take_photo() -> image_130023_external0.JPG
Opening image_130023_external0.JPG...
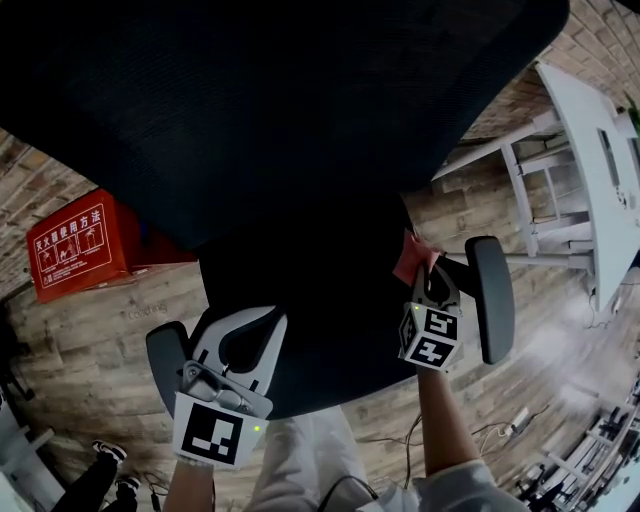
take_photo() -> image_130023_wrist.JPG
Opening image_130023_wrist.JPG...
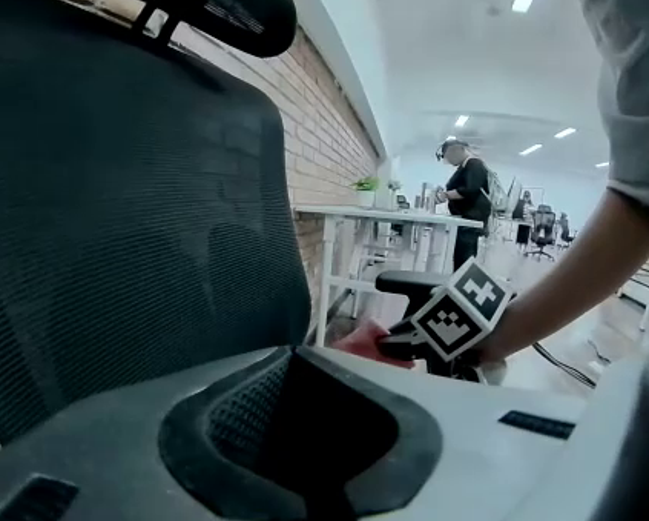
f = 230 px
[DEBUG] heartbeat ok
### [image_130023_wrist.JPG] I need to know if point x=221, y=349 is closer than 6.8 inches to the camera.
no

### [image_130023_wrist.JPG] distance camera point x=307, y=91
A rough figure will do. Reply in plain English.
The distance from the camera to point x=307, y=91 is 31 inches.

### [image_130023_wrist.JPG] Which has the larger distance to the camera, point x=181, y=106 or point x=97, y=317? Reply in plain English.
In terms of distance to the camera, between point x=181, y=106 and point x=97, y=317 the larger belongs to point x=181, y=106.

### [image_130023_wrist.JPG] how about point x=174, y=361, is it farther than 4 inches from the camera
yes

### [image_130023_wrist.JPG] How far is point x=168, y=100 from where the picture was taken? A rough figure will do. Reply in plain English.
Point x=168, y=100 sits 8 inches from the camera.

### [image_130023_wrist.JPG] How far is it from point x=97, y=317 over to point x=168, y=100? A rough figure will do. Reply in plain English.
As the crow flies, point x=97, y=317 to point x=168, y=100 is 10 inches.

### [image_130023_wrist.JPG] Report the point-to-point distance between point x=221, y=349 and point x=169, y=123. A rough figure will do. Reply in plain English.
Going straight from point x=221, y=349 to point x=169, y=123 covers 12 inches.

